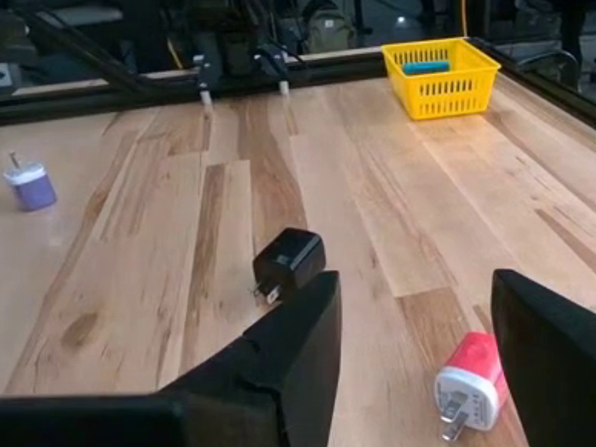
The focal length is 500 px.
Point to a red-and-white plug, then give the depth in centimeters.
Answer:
(469,384), 21.4 centimeters

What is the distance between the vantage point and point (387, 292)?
327 mm

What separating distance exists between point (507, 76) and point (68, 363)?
0.657m

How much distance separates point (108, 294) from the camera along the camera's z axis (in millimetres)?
374

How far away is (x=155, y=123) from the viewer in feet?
2.261

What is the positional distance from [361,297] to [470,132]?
0.298 metres

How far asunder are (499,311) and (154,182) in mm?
476

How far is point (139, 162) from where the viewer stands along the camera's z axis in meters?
0.584

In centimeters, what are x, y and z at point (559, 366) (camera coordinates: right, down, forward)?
(4.0, 2.2, 7.1)

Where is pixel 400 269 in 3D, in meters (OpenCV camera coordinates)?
(0.073, 0.032, 0.345)

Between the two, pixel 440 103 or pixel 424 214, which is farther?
pixel 440 103

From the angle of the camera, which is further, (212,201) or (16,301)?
(212,201)

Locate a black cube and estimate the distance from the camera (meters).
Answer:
[288, 260], 0.318 meters

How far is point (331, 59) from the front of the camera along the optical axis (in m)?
0.793

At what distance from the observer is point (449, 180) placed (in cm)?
44.5

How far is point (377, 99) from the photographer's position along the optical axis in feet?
2.220

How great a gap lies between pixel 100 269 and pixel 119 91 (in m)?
0.437

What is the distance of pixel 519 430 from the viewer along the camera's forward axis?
225 millimetres

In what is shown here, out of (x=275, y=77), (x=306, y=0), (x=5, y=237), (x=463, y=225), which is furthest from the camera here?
(x=306, y=0)
